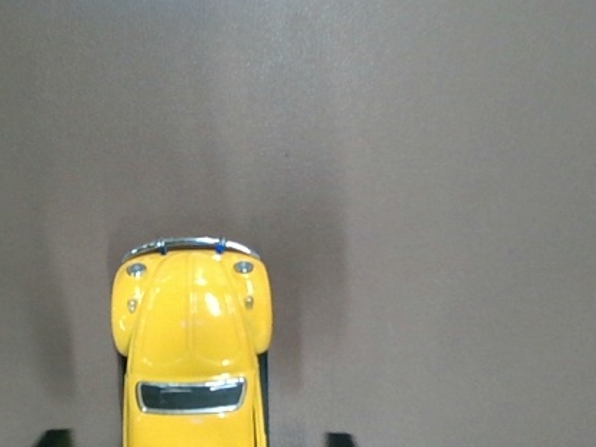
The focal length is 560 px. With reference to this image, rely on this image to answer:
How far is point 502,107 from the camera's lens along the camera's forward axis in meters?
0.191

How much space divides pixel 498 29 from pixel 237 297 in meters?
0.121

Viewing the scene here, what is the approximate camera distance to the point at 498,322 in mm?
194

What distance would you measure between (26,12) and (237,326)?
0.115m

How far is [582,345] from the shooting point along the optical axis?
199 millimetres

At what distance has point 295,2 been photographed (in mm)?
179

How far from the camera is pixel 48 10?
0.548ft

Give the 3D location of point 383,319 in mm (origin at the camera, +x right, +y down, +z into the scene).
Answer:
(28, 32, 188)

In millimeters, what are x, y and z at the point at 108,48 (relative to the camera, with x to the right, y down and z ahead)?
(-59, -54, 170)

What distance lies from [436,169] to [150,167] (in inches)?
3.64

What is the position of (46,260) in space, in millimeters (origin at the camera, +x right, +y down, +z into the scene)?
(-80, 12, 170)

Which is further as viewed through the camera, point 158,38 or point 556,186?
point 556,186

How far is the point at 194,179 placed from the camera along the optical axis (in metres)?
0.176

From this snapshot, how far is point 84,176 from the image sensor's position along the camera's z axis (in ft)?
0.560

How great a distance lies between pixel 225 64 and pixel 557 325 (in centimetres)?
14.1

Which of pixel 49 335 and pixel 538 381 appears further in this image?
pixel 538 381

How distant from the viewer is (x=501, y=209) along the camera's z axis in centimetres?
19.2

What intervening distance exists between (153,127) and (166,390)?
0.081 meters

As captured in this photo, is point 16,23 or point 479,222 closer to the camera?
point 16,23

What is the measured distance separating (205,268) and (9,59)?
0.294 ft

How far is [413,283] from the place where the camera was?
0.619ft
